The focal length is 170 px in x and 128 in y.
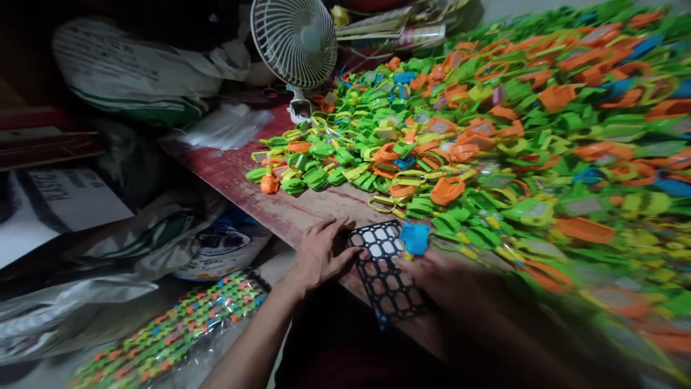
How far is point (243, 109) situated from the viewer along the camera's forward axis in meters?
0.61

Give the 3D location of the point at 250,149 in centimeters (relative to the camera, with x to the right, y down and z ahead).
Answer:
(-26.3, -17.9, 49.7)

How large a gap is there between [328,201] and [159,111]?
562 mm

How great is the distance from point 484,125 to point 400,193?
0.765 feet

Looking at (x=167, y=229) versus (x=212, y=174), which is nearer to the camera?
(x=212, y=174)

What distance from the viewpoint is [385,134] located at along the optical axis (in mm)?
340

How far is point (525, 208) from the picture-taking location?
276 mm

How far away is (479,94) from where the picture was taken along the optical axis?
37.1 cm

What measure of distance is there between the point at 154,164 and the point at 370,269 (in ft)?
2.36

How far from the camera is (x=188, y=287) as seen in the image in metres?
0.77

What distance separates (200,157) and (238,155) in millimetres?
109

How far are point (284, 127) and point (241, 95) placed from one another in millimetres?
279

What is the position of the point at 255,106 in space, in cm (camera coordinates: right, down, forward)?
(-31.7, -44.6, 63.8)

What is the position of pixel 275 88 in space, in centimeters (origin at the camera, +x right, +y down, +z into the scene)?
(-26.3, -57.6, 68.7)

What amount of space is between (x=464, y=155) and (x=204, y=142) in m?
0.68

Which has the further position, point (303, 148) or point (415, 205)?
point (303, 148)

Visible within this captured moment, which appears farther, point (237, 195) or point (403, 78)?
point (403, 78)

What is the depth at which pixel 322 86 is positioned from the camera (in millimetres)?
701

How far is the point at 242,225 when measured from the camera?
695mm

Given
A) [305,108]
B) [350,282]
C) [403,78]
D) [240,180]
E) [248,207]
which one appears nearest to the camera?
[350,282]

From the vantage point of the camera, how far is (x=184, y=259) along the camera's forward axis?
607 millimetres

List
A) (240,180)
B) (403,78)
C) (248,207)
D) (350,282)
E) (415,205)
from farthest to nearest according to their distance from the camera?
(403,78), (240,180), (248,207), (415,205), (350,282)

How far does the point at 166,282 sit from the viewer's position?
2.572 ft
